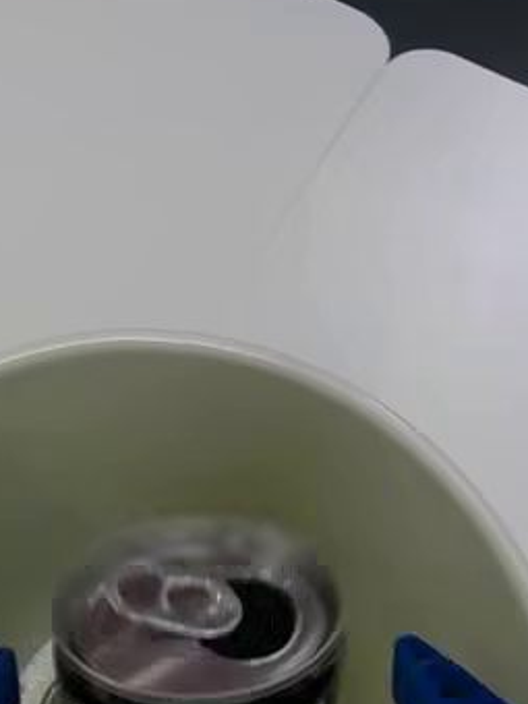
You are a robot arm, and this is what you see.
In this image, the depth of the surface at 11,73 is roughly 0.566m.
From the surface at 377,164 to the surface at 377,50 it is 0.102m.
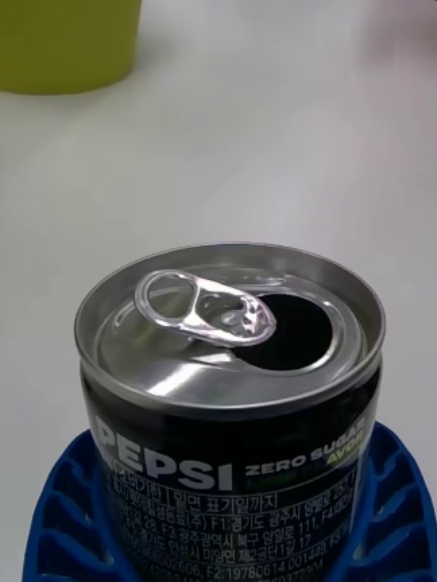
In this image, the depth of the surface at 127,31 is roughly 0.406m.
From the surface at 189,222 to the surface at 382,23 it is 0.475m.
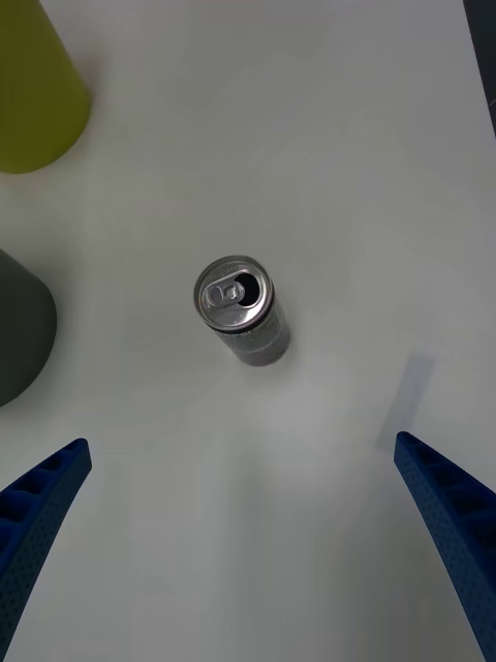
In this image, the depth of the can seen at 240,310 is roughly 0.258m.
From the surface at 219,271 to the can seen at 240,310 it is 0.031m.
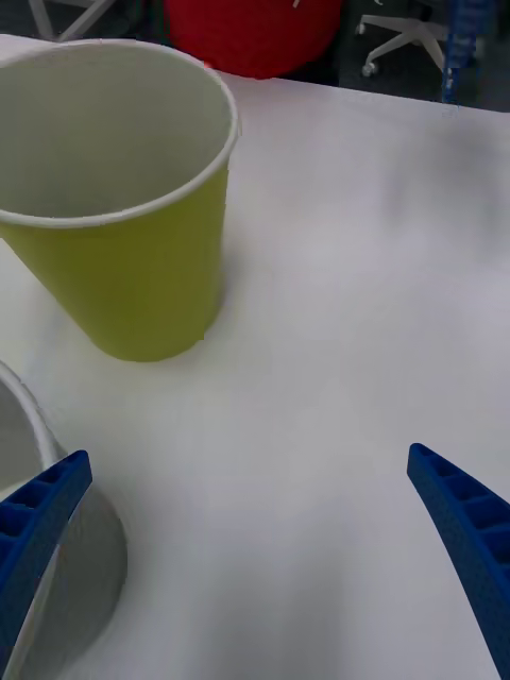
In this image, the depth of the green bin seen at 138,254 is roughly 0.279m.
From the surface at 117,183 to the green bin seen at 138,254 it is 0.191m.
